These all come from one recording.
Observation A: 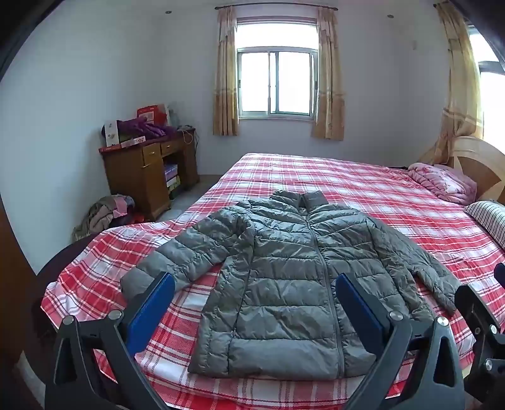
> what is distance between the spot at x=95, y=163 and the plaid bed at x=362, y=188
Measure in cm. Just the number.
217.0
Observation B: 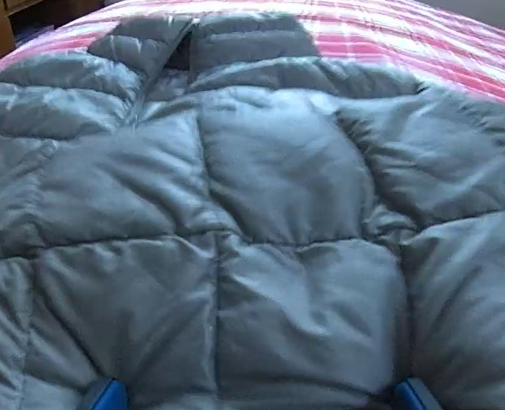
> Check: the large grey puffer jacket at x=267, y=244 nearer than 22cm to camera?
Yes.
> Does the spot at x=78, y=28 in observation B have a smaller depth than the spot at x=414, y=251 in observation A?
No.
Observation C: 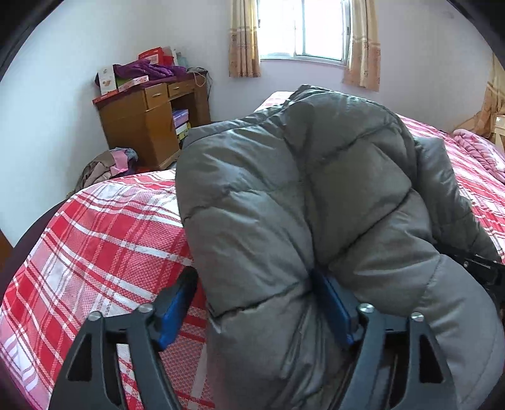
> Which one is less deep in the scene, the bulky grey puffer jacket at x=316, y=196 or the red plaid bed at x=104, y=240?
bulky grey puffer jacket
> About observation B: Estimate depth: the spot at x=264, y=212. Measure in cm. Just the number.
12.9
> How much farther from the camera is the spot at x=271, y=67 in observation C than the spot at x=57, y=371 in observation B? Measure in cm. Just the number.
150.1
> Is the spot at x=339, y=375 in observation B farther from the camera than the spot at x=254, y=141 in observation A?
No.
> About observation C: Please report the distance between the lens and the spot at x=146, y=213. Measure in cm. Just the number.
19.9
